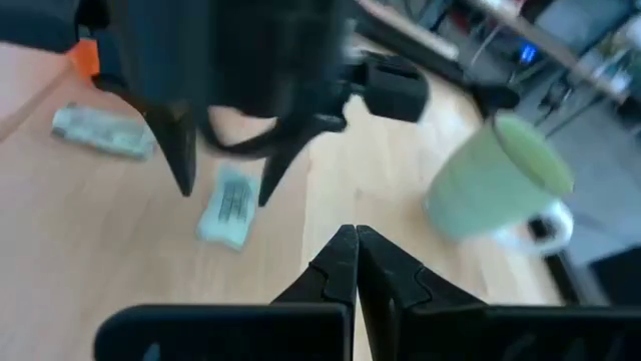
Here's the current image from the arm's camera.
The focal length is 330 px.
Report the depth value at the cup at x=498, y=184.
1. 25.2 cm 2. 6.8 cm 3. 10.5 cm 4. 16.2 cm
1. 25.2 cm
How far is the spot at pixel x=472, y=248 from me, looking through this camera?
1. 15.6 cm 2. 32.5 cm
2. 32.5 cm
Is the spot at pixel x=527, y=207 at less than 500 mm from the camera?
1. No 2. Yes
2. Yes
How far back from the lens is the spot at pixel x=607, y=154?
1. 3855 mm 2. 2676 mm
1. 3855 mm
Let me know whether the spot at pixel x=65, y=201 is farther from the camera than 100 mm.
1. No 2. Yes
2. Yes
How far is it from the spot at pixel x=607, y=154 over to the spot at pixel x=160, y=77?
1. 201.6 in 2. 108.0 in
1. 201.6 in
